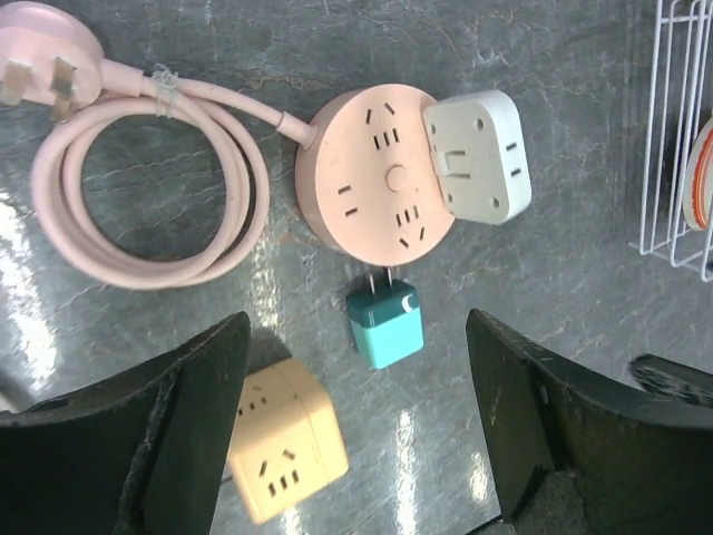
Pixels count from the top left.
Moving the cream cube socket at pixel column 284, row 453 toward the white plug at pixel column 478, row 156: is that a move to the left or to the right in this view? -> right
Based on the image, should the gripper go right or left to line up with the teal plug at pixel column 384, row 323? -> right
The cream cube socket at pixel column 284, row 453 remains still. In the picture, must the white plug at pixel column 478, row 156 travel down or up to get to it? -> down
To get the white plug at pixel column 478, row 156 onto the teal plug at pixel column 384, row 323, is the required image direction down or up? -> down
